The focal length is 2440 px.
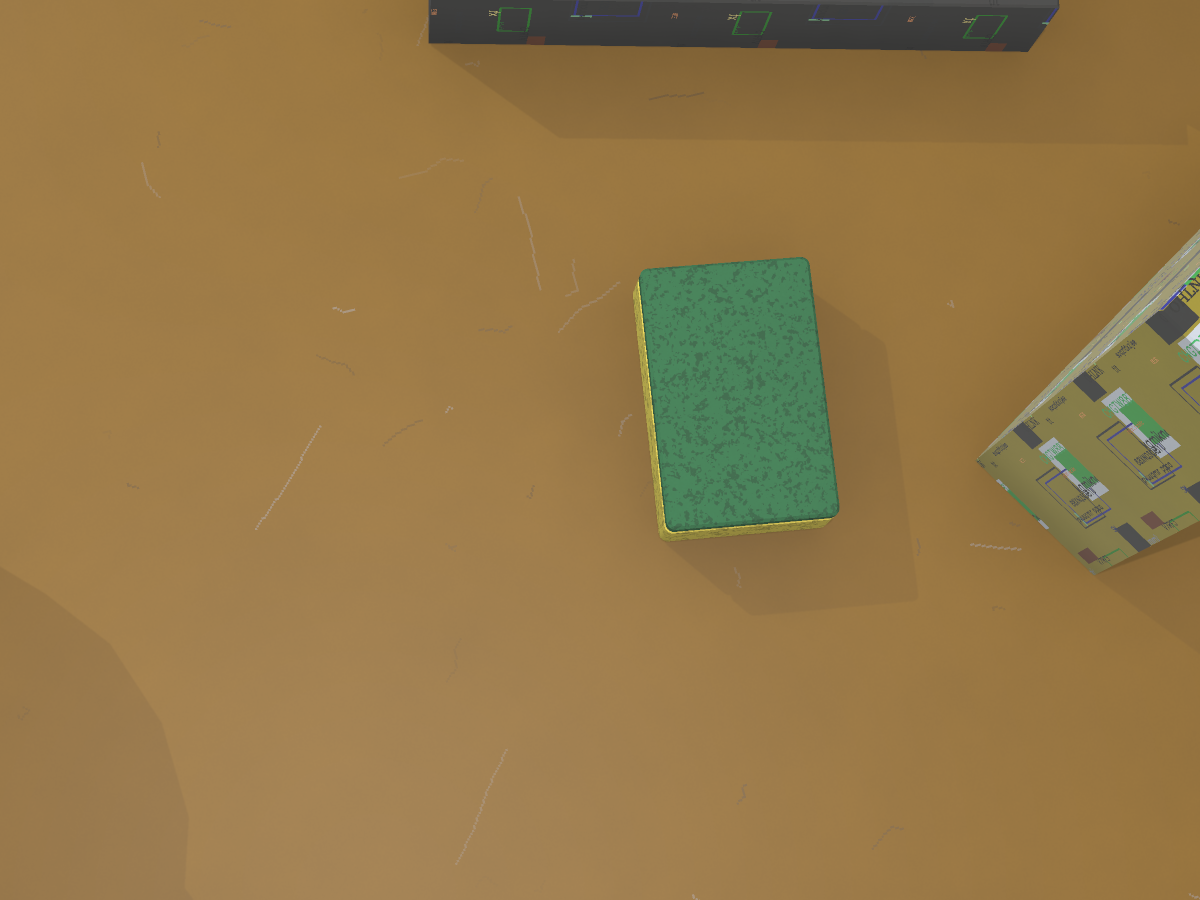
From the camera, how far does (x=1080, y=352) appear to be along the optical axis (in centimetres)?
85.8

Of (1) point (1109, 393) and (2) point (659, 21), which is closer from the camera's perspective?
(1) point (1109, 393)

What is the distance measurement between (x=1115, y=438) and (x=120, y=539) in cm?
32.9

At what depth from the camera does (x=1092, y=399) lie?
2.395 ft

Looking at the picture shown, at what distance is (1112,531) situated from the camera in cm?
80.0

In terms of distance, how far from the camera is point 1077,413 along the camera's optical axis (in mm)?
747

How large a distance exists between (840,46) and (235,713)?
0.318m

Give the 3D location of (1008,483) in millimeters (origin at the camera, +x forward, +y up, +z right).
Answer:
(842, -12, 141)

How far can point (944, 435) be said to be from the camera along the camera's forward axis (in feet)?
2.796

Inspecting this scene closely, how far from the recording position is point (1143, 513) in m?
0.767

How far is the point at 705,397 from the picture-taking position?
820 millimetres

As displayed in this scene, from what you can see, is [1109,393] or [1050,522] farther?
[1050,522]

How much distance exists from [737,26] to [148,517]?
26.5cm

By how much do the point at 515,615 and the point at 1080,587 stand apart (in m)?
0.197

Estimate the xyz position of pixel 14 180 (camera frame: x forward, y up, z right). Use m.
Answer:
(0.841, 0.093, -0.202)

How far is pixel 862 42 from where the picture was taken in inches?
34.27
